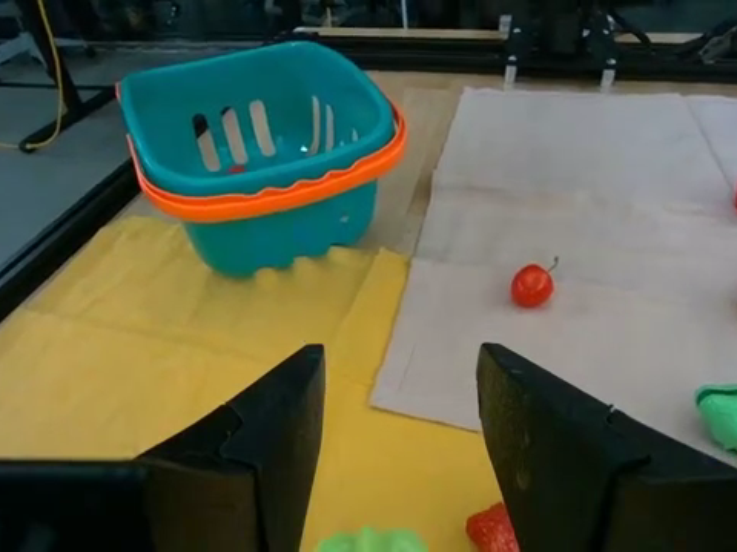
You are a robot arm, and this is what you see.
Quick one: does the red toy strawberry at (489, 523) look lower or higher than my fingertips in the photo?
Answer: The red toy strawberry at (489, 523) is lower in the photo.
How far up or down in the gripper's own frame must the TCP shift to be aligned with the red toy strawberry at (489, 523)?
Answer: It's 10.2 centimeters down in the gripper's frame.
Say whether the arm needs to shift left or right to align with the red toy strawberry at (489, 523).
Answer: Hmm, right.
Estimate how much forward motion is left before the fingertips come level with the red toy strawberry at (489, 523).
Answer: Approximately 5.5 centimeters.
